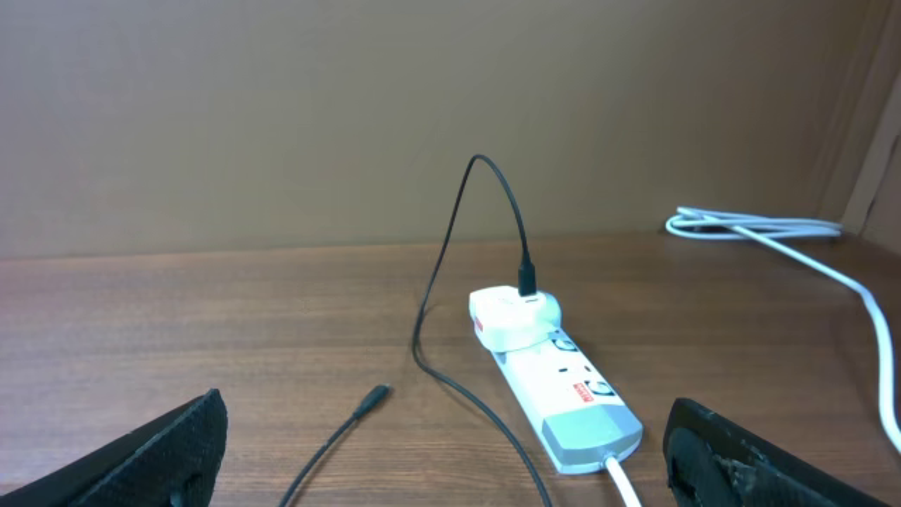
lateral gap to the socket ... Right by 8 centimetres
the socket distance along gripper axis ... 18 centimetres
